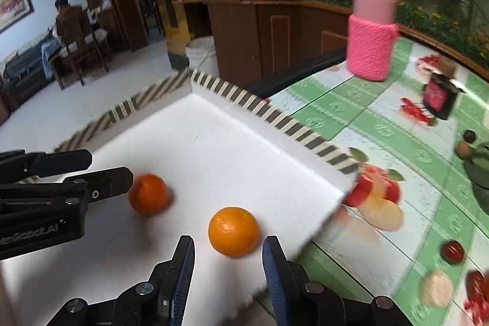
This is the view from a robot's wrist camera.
**In image pixel coordinates, with x growing rightward, does the lighter orange at x=234, y=231 have a smaller x value than the darker orange at x=147, y=193?**
No.

**If I drag the darker orange at x=147, y=193 straight toward the lighter orange at x=234, y=231, which way does it move in the image, right or left?**
Right.

